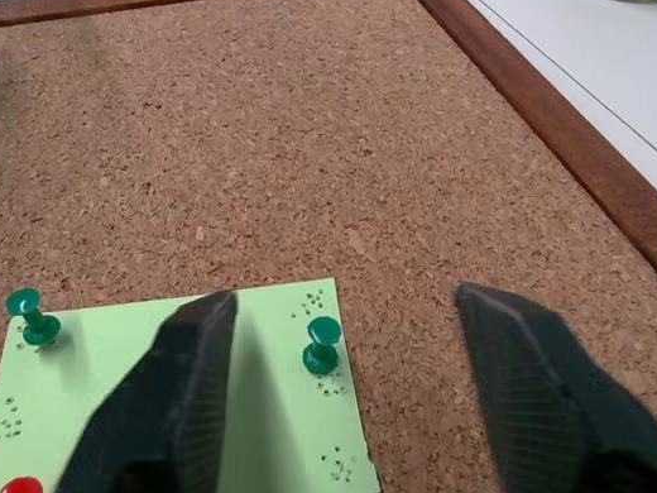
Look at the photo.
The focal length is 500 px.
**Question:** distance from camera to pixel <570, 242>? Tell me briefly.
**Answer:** Looks like 5.2 inches.

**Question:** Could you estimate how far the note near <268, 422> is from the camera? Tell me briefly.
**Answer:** I'd estimate 3.9 inches.

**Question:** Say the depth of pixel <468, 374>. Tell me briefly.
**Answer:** Roughly 4.2 inches from the viewpoint.

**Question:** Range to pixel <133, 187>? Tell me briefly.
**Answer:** Pixel <133, 187> sits about 5.4 inches away.

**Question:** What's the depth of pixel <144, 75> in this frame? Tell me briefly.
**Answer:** Approximately 6.7 inches.

